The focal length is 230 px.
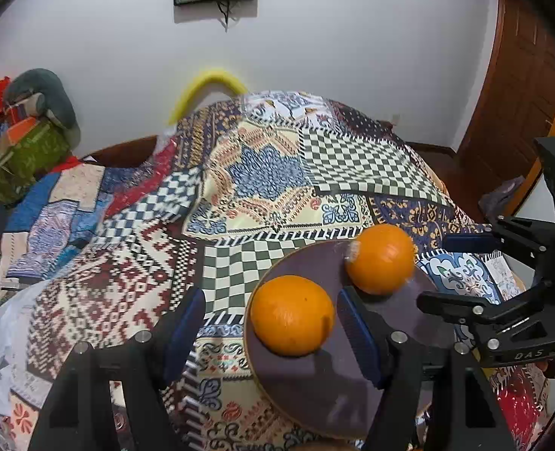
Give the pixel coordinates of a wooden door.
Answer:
(516, 81)

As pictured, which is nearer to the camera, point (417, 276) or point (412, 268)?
point (412, 268)

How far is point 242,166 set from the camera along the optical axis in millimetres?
349

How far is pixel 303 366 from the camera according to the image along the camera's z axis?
0.522ft

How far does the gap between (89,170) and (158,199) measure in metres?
0.529

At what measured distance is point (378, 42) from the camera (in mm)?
980

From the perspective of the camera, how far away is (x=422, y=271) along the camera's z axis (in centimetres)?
20.9

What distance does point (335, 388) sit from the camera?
0.145m

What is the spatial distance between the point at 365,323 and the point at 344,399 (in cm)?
10.9

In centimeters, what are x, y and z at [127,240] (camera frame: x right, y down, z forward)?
(-16.2, 1.5, 21.3)

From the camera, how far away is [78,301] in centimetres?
15.8

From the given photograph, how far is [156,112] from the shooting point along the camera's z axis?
107.8 centimetres

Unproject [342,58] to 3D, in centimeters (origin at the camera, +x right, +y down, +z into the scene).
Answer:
(38.0, -97.3, 105.7)

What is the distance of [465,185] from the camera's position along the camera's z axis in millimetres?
1457

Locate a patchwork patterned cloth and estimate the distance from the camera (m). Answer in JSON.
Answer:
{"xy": [271, 175], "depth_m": 0.351}

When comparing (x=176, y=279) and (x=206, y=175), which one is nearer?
(x=176, y=279)

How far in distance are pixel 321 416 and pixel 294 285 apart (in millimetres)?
103

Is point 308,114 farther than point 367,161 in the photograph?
Yes

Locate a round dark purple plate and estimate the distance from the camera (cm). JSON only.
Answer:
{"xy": [310, 386], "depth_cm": 14.4}

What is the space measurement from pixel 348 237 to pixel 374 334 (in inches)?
8.62
